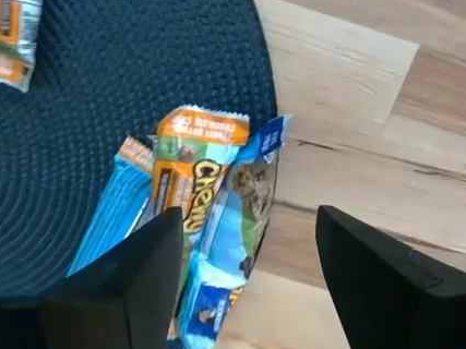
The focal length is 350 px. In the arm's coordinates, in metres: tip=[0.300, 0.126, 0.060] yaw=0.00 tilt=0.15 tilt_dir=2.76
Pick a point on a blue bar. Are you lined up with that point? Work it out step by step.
Blue bar: pixel (237, 229)
Going straight down, the gripper lands at: (256, 168)
Gap right in the picture ≈ -0.007 m
Gap up in the picture ≈ -0.027 m
Picture right, in the arm's axes = (cos(yaw), sin(yaw)) = (cos(0.00), sin(0.00)) = (1.000, 0.000)
Picture up, in the arm's axes = (-sin(yaw), cos(yaw)) = (0.000, 1.000)
Move = gap right × picture right + gap up × picture up = -0.007 × (1.000, 0.000) + (-0.027) × (0.000, 1.000) = (-0.007, -0.027) m
New position = tip + move = (0.300, 0.126) + (-0.007, -0.027) = (0.293, 0.099) m
Length of the move = √((-0.007)² + (-0.027)²) = 0.028 m
Lined up (within 0.02 m)? 0.028 ≥ 0.02, so no
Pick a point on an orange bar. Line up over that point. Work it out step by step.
Orange bar: pixel (188, 175)
Going straight down, the gripper lands at: (256, 168)
Gap right in the picture ≈ -0.028 m
Gap up in the picture ≈ -0.001 m
Picture right, in the arm's axes = (cos(yaw), sin(yaw)) = (cos(0.00), sin(0.00)) = (1.000, 0.000)
Picture up, in the arm's axes = (-sin(yaw), cos(yaw)) = (0.000, 1.000)
Move = gap right × picture right + gap up × picture up = -0.028 × (1.000, 0.000) + (-0.001) × (0.000, 1.000) = (-0.028, -0.001) m
New position = tip + move = (0.300, 0.126) + (-0.028, -0.001) = (0.272, 0.125) m
Length of the move = √((-0.028)² + (-0.001)²) = 0.028 m
Lined up before moving (within 0.02 m)? 0.028 ≥ 0.02, so no
